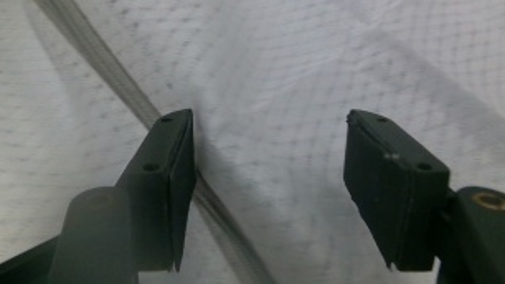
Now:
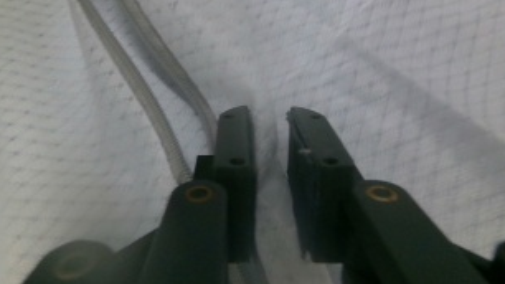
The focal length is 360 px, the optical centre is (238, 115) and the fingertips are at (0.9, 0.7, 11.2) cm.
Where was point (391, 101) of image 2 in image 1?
[421, 90]
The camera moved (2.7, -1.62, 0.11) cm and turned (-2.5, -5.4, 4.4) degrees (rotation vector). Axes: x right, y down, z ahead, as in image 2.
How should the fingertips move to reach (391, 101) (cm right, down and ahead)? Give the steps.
In image 1: (421, 90)
Lens distortion: small
Corrected for the turn = (421, 90) rotated by (2.5, 5.4, -4.4) degrees = (464, 56)
Parallax in x = 464 - 391 = 73 px
Pixels from centre = 464 - 238 = 226 px
Depth = (focal length * move right - pixels from centre * move ahead) / parallax = (360 * 2.7 - 226 * 0.11) / 73 = (972 - 24.86) / 73 = 947.14 / 73 = 13.0 cm
Right of the camera = (x - centre x) * depth / focal length = (391 - 238) * 13.0 / 360 = 5.5 cm
Down from the camera = (y - centre y) * depth / focal length = (101 - 115) * 13.0 / 360 = -0.5 cm
Offset = (right, down, depth) - fingertips = (5.5, -0.5, 13.0) - (0.9, 0.7, 11.2) = (4.6, -1.2, 1.8) cm
Between the fingers? no
